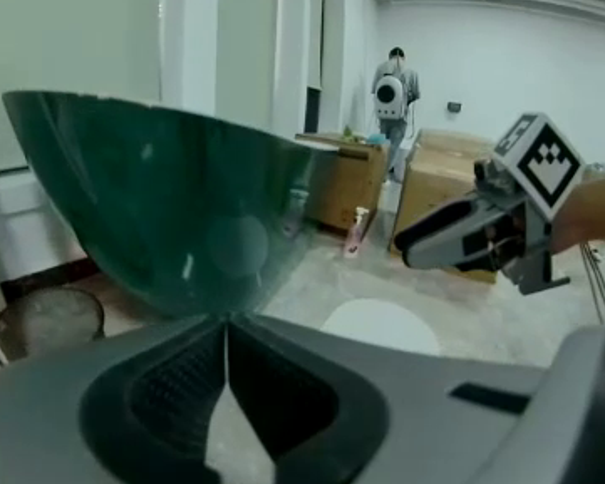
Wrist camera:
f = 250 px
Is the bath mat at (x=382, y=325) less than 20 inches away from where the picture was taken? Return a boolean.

False

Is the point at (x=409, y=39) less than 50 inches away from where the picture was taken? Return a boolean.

False

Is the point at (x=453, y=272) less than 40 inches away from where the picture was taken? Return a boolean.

False

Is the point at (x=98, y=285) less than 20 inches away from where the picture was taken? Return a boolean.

False

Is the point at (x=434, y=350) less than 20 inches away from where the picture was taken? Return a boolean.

False

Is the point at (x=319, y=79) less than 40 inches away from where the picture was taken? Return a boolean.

False

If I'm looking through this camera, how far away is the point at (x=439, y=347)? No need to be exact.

32 inches.

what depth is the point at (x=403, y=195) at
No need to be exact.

49 inches.

